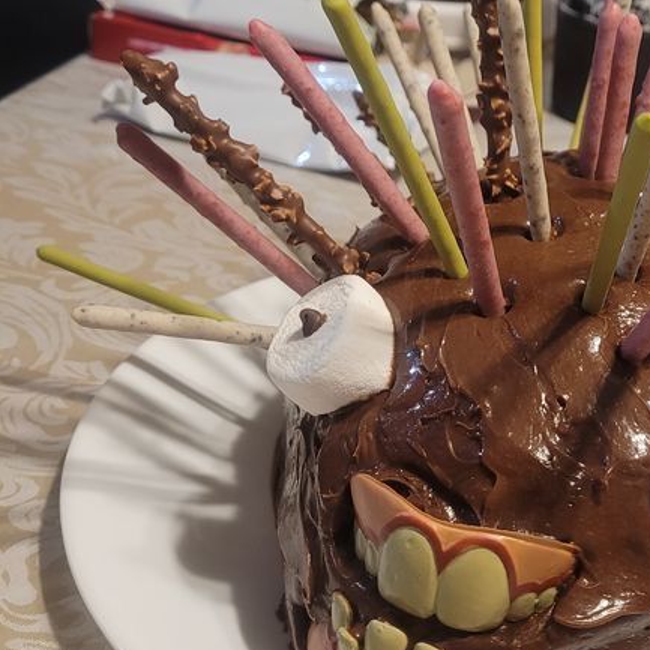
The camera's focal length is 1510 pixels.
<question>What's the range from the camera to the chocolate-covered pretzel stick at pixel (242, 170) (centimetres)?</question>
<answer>Approximately 43 centimetres</answer>
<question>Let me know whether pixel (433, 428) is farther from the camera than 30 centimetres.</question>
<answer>Yes</answer>
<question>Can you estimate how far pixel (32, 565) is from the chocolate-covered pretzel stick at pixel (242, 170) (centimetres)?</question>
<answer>Approximately 15 centimetres</answer>
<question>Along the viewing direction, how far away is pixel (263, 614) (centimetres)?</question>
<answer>Approximately 45 centimetres</answer>
